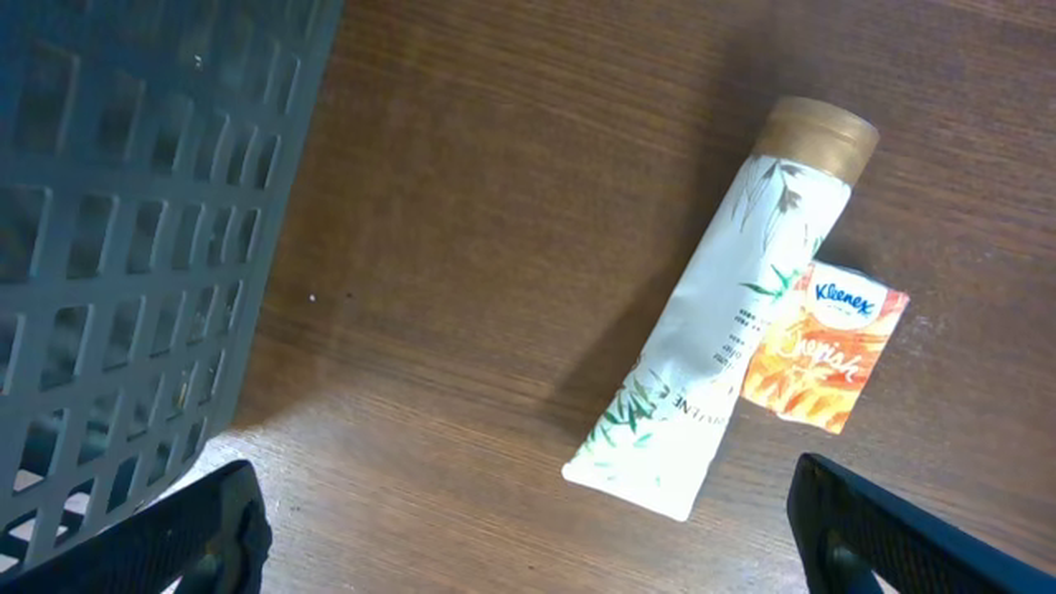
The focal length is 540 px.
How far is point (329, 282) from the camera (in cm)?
30.6
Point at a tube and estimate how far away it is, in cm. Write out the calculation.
Location: (725, 314)
Edges: (622, 498), (831, 104)
Size in pixels = sqrt((831 - 622)^2 + (498 - 104)^2) = 446 px
Real size: about 20.8 cm
Distance = focal length * real size / size in pixels = 540 * 20.8 / 446 = 25.2 cm
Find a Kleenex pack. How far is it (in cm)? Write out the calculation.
Location: (825, 345)
Edges: (784, 418), (859, 274)
Size in pixels = sqrt((859 - 784)^2 + (418 - 274)^2) = 162 px
Real size: about 7.7 cm
Distance = focal length * real size / size in pixels = 540 * 7.7 / 162 = 25.7 cm
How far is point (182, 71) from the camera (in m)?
0.181
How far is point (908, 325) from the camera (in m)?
0.276
